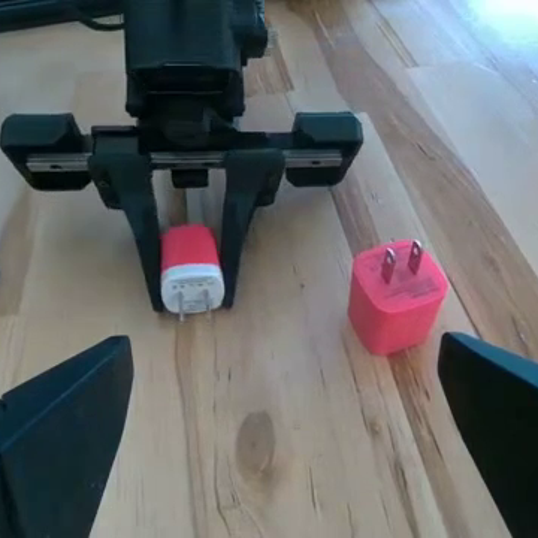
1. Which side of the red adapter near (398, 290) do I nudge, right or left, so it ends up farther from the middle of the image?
left
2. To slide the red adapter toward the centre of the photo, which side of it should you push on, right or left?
right
